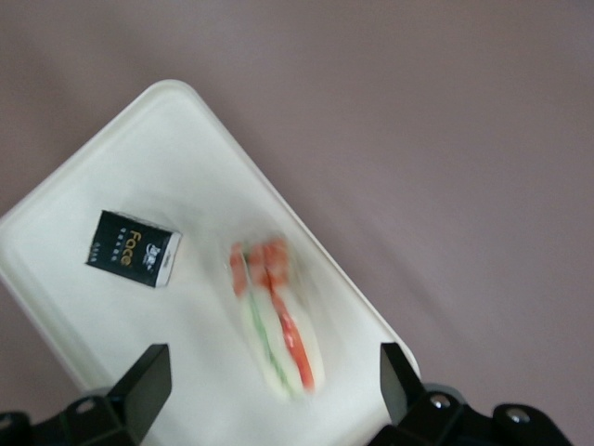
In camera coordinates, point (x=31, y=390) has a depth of 14.3 in.
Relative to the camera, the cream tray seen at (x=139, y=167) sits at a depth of 14.2 in.
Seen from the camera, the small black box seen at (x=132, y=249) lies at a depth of 12.9 in.
